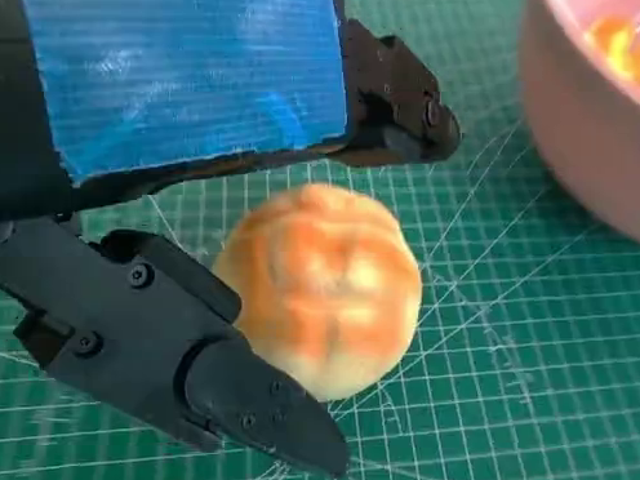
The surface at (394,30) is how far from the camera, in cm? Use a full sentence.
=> From the viewpoint of this photo, the surface at (394,30) is 29.1 cm away.
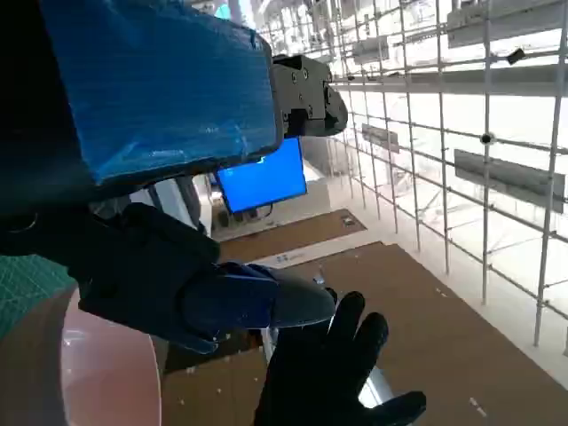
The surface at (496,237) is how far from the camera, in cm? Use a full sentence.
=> From the viewpoint of this photo, the surface at (496,237) is 304.1 cm away.
